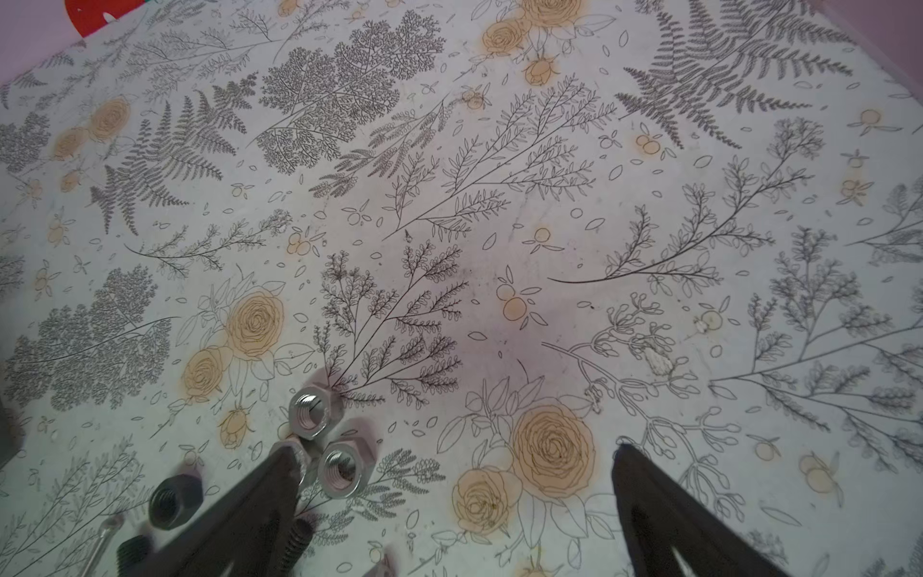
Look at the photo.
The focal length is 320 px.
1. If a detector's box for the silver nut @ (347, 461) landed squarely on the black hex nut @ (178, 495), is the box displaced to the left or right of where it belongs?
Left.
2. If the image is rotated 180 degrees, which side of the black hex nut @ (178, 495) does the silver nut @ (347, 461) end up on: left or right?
Left.
